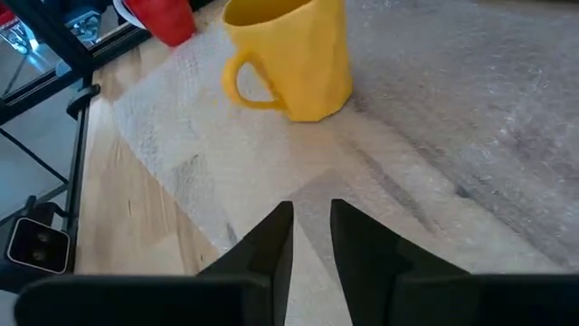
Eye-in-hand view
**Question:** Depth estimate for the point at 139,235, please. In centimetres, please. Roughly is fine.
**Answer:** About 25 cm

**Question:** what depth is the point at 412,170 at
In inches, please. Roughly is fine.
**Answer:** About 8 in

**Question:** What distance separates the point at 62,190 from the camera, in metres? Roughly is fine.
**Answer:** About 0.33 m

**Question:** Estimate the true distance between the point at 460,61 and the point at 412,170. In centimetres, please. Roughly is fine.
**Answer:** About 12 cm

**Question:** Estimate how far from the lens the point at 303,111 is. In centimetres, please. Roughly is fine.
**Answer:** About 25 cm

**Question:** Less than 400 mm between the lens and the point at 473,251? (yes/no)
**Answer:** Yes

